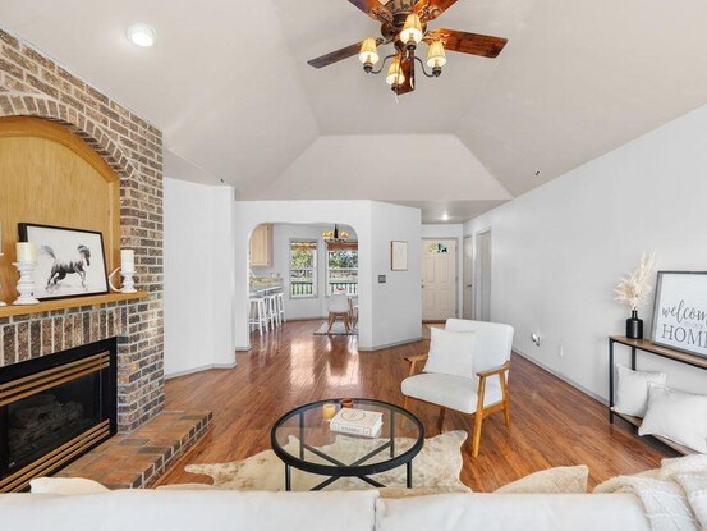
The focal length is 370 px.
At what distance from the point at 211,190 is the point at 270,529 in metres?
4.51

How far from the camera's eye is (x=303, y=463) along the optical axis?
66.1 inches

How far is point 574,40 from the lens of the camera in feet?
7.97

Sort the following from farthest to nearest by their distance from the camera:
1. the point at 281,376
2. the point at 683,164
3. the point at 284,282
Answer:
the point at 284,282 > the point at 281,376 > the point at 683,164

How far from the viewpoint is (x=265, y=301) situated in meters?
7.55

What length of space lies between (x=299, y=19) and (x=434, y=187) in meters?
3.11

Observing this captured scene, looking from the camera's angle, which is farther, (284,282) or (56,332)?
(284,282)

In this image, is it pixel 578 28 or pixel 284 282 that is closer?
pixel 578 28

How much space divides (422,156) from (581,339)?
2834 millimetres

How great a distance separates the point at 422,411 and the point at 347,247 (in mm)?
5915

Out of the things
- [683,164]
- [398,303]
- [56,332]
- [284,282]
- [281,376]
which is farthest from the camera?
[284,282]

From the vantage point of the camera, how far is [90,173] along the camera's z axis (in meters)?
2.47

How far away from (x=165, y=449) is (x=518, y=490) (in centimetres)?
221

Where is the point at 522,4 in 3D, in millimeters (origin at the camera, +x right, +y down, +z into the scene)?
(1105, -1707, 2389)

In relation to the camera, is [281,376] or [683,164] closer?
[683,164]

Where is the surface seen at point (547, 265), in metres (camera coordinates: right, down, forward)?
(2.35, 0.00, 4.39)

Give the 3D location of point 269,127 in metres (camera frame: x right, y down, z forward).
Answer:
(-0.89, -1.45, 3.87)

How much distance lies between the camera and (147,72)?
246 cm

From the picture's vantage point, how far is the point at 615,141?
3.17 metres

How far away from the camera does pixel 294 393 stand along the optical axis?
3799 millimetres

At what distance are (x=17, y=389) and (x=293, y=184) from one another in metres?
3.88

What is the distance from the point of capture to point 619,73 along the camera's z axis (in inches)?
98.3

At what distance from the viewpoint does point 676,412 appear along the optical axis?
2377 mm
